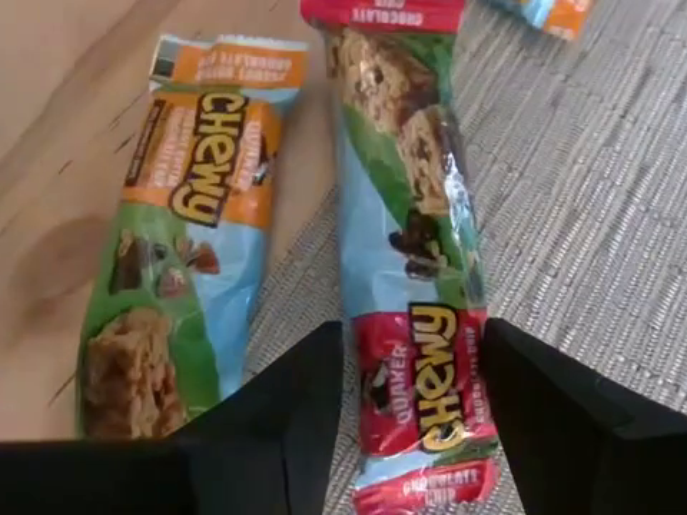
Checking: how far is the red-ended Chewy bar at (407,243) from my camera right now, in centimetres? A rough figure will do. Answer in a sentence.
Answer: From where the picture was taken, the red-ended Chewy bar at (407,243) is about 11 cm away.
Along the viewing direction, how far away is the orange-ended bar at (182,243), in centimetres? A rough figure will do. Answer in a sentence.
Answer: Relative to the camera, the orange-ended bar at (182,243) sits at a depth of 11 cm.
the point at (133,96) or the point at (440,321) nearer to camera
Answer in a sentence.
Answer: Looking at the point at (133,96) and the point at (440,321), what sits nearer the lens is the point at (440,321).
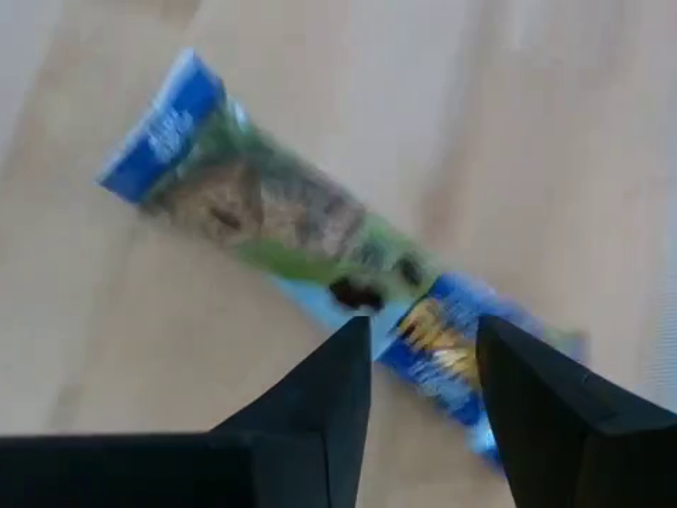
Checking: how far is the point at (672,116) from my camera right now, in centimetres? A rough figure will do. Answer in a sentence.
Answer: From where the picture was taken, the point at (672,116) is about 13 cm away.
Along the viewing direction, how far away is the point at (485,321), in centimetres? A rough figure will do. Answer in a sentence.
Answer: Relative to the camera, the point at (485,321) sits at a depth of 10 cm.
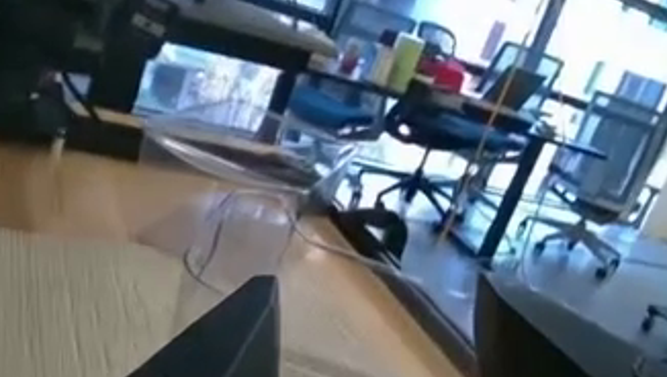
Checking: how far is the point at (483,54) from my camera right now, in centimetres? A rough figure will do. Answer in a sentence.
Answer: From where the picture was taken, the point at (483,54) is about 400 cm away.
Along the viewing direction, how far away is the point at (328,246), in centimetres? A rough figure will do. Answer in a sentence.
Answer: Relative to the camera, the point at (328,246) sits at a depth of 72 cm.
